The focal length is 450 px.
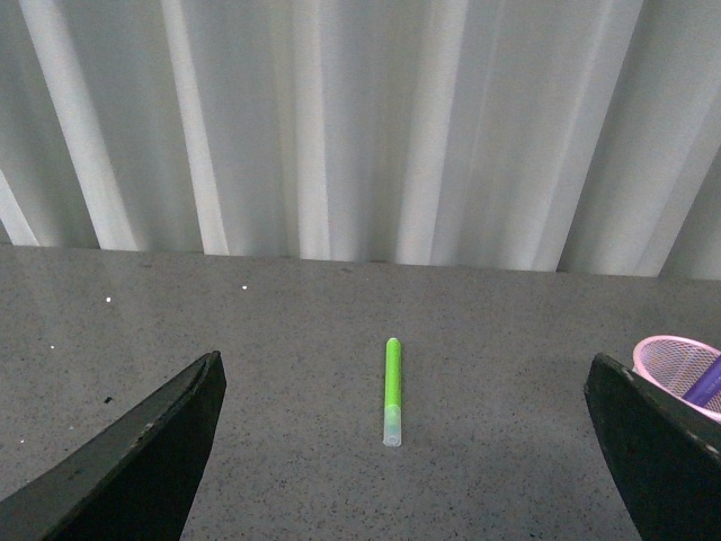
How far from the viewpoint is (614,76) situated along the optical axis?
0.526m

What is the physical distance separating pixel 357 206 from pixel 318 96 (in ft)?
0.546

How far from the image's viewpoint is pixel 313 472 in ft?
1.218

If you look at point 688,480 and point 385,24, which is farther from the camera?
point 385,24

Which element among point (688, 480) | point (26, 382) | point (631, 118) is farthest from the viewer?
point (631, 118)

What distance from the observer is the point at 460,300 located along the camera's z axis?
602 mm

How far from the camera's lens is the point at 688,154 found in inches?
22.07

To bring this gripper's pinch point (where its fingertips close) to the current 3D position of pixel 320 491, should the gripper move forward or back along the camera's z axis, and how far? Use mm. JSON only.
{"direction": "forward", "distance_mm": 255}

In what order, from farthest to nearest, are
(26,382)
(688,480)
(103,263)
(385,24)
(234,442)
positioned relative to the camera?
1. (103,263)
2. (385,24)
3. (26,382)
4. (234,442)
5. (688,480)

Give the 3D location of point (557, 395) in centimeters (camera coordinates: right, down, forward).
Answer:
(20.3, 12.1, 46.0)

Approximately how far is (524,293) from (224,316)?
1.315ft

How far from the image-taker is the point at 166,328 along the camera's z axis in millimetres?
527

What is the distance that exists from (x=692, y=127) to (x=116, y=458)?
2.230 ft

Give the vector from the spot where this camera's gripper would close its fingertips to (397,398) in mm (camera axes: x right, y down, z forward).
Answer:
(27, 96, 333)

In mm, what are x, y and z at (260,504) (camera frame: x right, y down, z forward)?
(-77, 176, 346)

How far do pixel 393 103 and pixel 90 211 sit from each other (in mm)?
460

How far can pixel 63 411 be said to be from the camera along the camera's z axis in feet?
1.365

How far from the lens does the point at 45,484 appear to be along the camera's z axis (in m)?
0.062

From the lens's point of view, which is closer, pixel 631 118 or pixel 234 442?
pixel 234 442

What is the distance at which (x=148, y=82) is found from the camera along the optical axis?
0.576 metres

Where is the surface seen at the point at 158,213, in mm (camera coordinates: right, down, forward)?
(-310, -97, 688)

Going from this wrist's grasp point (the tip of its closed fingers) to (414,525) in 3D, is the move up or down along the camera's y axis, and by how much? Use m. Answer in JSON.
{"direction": "down", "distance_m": 0.166}

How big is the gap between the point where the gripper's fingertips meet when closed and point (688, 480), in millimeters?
55

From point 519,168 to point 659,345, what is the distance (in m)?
0.315

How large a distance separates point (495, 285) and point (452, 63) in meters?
0.298

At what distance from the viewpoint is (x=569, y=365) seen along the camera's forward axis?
49.9 cm
